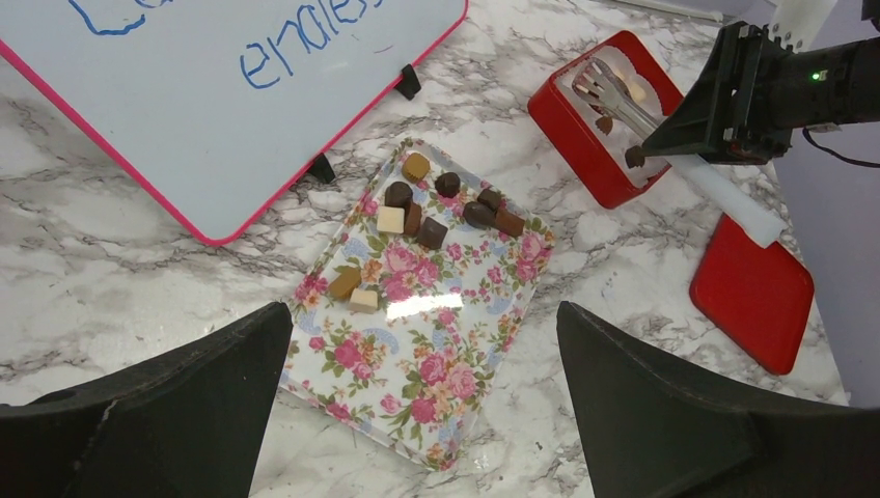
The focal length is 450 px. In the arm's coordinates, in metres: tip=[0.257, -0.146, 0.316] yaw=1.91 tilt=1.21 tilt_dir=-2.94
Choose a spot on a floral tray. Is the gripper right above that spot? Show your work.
Floral tray: at (395, 367)
Where the gripper would land: (324, 368)
Gap right in the picture ≈ 0.068 m
Gap up in the picture ≈ 0.003 m
Picture right, in the arm's axes = (cos(yaw), sin(yaw)) = (cos(1.91), sin(1.91)) = (-0.333, 0.943)
Picture up, in the arm's axes = (-sin(yaw), cos(yaw)) = (-0.943, -0.333)
Move = gap right × picture right + gap up × picture up = 0.068 × (-0.333, 0.943) + 0.003 × (-0.943, -0.333) = (-0.025, 0.063) m
Goal = tip + move = (0.257, -0.146) + (-0.025, 0.063) = (0.232, -0.083) m
Distance to move = √((-0.025)² + 0.063²) = 0.068 m
Lined up (within 0.02 m)? 0.068 ≥ 0.02, so no
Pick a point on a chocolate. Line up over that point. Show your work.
Chocolate: at (432, 232)
Where the gripper would land: (324, 368)
Gap right in the picture ≈ 0.095 m
Gap up in the picture ≈ 0.138 m
Picture right, in the arm's axes = (cos(yaw), sin(yaw)) = (cos(1.91), sin(1.91)) = (-0.333, 0.943)
Picture up, in the arm's axes = (-sin(yaw), cos(yaw)) = (-0.943, -0.333)
Move = gap right × picture right + gap up × picture up = 0.095 × (-0.333, 0.943) + 0.138 × (-0.943, -0.333) = (-0.162, 0.044) m
Goal = tip + move = (0.257, -0.146) + (-0.162, 0.044) = (0.095, -0.102) m
Distance to move = √((-0.162)² + 0.044²) = 0.168 m
Lined up before the move (within 0.02 m)? 0.168 ≥ 0.02, so no
